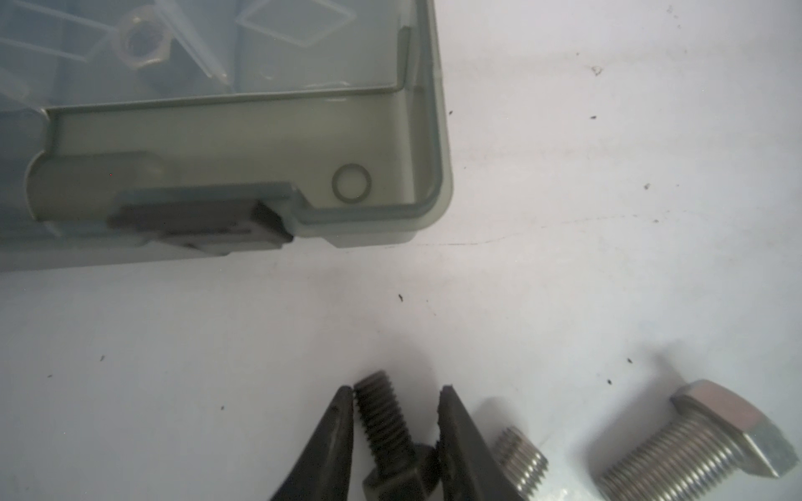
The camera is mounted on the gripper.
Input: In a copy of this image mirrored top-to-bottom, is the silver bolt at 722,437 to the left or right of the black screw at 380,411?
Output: right
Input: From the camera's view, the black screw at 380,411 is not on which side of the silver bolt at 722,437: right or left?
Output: right
